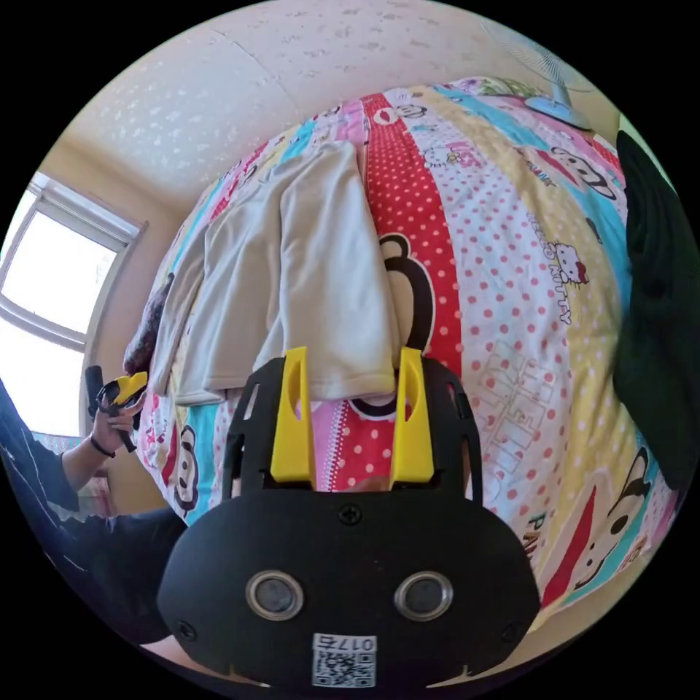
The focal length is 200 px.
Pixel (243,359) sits 8.1 in from the camera.
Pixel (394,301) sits 6.4 in from the camera.
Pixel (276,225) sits 9.2 in from the camera.
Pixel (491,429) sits 4.4 in from the camera.
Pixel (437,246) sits 6.3 in from the camera.
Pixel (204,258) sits 13.5 in from the camera.
